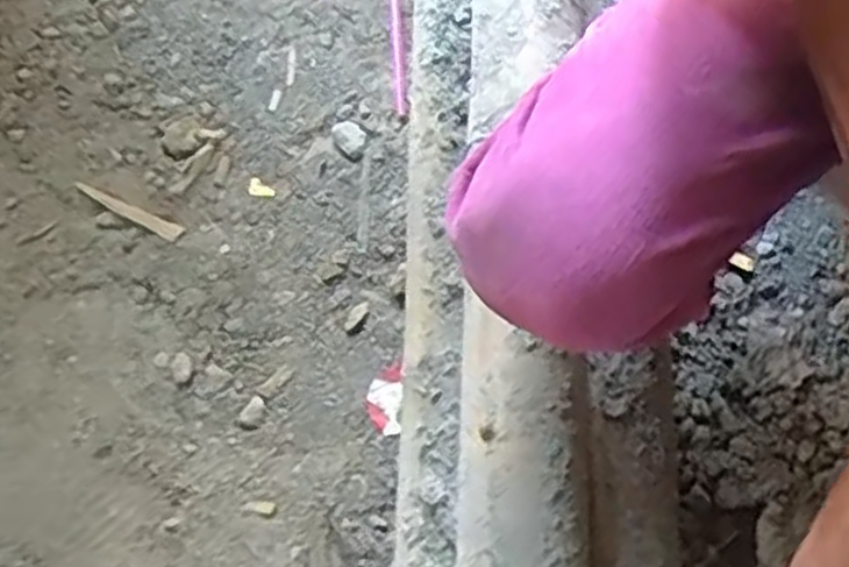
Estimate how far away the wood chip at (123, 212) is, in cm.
80.8
